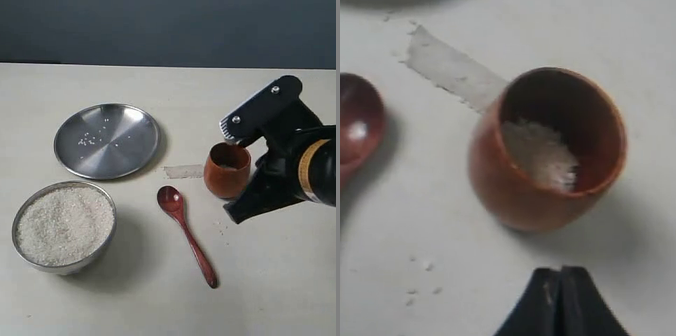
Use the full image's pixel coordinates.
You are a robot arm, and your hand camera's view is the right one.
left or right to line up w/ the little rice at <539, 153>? Left
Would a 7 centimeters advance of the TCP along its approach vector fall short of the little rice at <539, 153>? Yes
